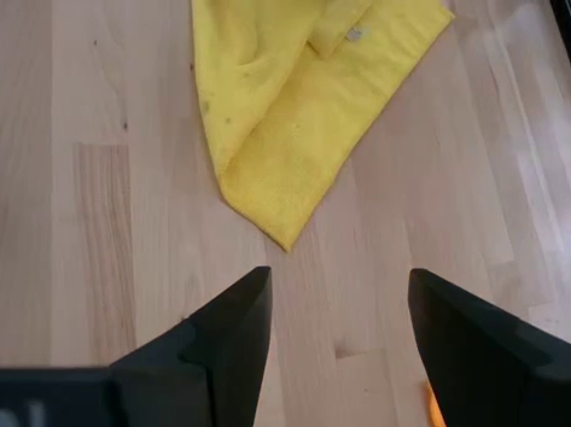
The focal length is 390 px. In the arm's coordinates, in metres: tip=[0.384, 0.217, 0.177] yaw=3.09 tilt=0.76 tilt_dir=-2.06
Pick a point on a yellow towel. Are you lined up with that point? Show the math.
Yellow towel: at (307, 60)
Going straight down, the gripper lands at: (225, 321)
Gap right in the image ≈ 0.060 m
Gap up in the image ≈ 0.239 m
Image right, in the arm's axes = (cos(yaw), sin(yaw)) = (cos(3.09), sin(3.09)) = (-0.999, 0.052)
Image up, in the arm's axes = (-sin(yaw), cos(yaw)) = (-0.052, -0.999)
Move = gap right × image right + gap up × image up = 0.060 × (-0.999, 0.052) + 0.239 × (-0.052, -0.999) = (-0.072, -0.236) m
Target = tip + move = (0.384, 0.217) + (-0.072, -0.236) = (0.312, -0.019) m
Length of the move = √((-0.072)² + (-0.236)²) = 0.247 m
Lined up (within 0.02 m)? 0.247 ≥ 0.02, so no
